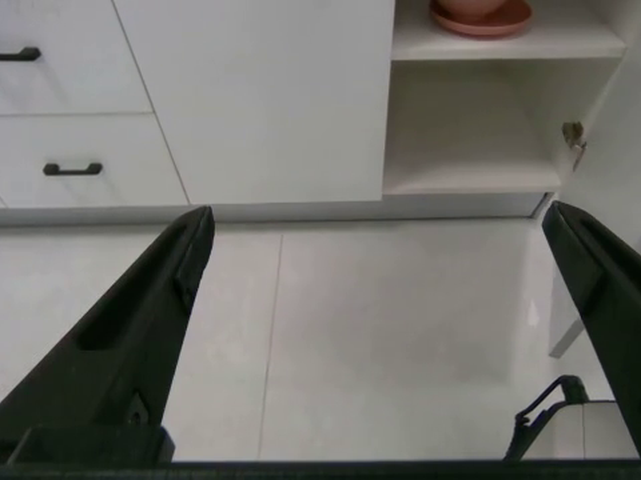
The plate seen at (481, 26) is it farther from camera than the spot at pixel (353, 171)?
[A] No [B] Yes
A
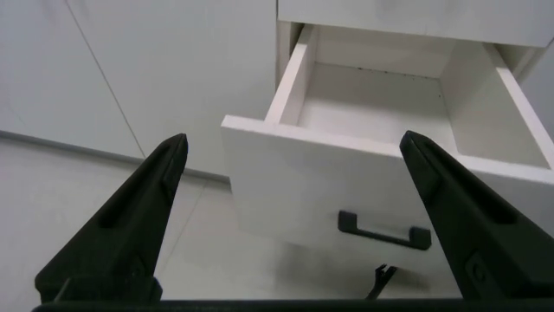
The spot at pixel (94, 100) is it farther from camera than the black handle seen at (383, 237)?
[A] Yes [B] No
A
